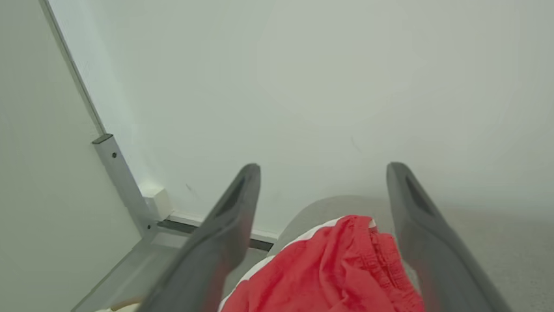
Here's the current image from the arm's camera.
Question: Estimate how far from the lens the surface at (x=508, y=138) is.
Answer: 47.1cm.

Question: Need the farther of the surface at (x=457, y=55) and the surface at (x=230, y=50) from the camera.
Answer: The surface at (x=230, y=50).

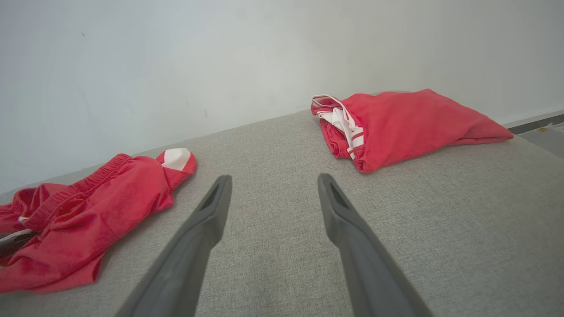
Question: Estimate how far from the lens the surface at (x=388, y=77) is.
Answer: 58.2cm.

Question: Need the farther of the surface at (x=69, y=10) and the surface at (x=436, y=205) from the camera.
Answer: The surface at (x=69, y=10).

